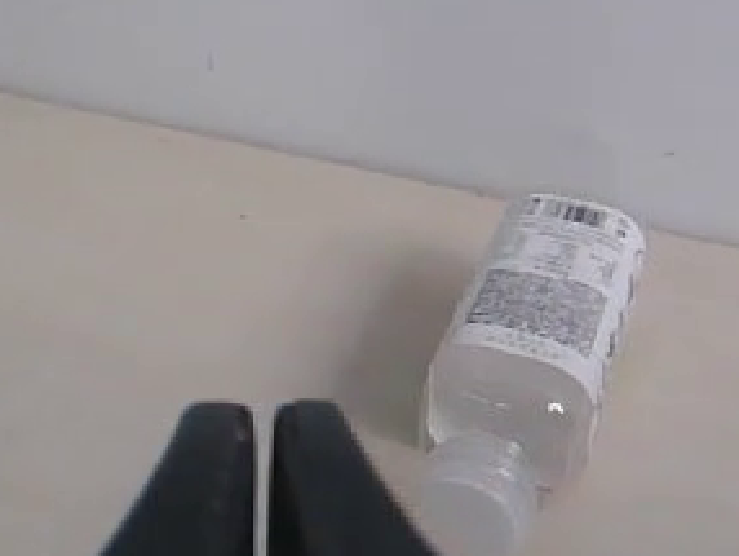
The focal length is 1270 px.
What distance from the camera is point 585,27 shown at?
23.93 inches

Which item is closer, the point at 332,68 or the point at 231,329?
the point at 231,329

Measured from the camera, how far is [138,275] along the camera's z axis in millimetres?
611

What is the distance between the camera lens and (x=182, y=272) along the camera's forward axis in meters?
0.615

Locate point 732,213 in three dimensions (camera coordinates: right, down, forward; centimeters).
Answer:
(17.6, -3.3, 64.2)

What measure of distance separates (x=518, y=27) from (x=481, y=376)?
20.7 cm

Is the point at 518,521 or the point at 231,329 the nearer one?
the point at 518,521

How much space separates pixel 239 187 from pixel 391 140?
8.6cm

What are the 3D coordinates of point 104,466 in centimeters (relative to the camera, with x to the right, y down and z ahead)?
(-10.5, 7.5, 51.1)

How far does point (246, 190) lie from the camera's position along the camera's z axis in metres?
0.677

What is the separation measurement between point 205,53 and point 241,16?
0.115ft

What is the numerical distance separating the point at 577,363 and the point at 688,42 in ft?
0.634

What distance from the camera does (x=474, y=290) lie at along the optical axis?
51.6cm

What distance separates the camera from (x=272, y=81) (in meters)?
0.686

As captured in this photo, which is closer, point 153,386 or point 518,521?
point 518,521

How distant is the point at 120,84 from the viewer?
2.371ft

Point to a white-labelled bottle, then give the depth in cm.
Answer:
(543, 342), 48.5 cm

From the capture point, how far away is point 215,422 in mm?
112
